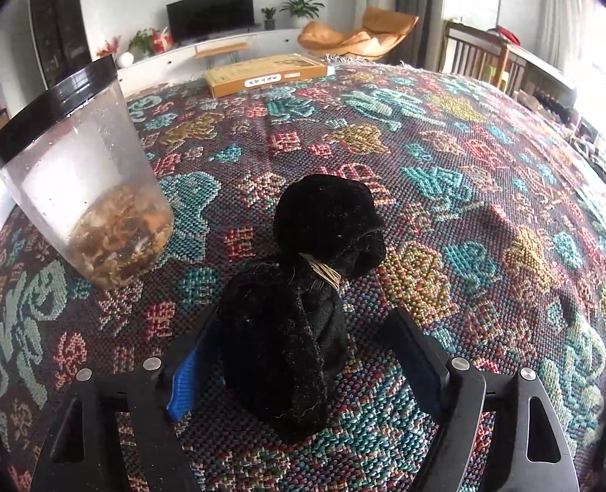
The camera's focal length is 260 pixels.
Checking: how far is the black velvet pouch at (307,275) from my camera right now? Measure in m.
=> Its depth is about 0.098 m.
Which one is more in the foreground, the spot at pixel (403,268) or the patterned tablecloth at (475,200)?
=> The closer one is the spot at pixel (403,268).
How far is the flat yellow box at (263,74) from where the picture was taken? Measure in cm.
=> 31.1 cm or so.
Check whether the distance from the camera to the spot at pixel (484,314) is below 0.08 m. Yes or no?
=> No.
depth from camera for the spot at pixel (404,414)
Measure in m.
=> I'd estimate 0.086 m.
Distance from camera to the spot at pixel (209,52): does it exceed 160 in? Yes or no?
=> No.
